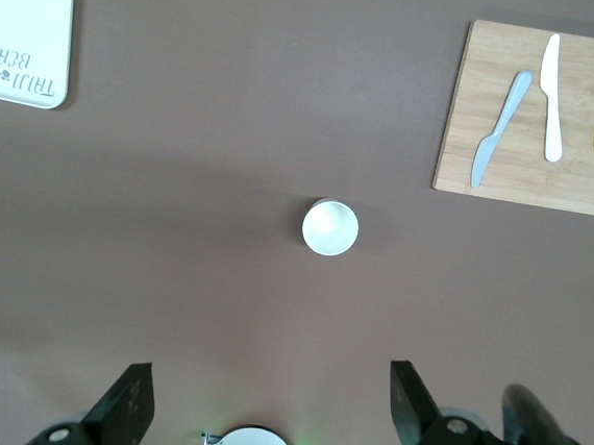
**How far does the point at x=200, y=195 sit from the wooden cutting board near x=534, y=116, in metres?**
0.510

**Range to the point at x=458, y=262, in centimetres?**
64.4

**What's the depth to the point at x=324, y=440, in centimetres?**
73.5

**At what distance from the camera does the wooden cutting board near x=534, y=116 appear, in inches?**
22.8

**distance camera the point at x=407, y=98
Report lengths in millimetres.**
586

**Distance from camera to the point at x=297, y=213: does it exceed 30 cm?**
yes

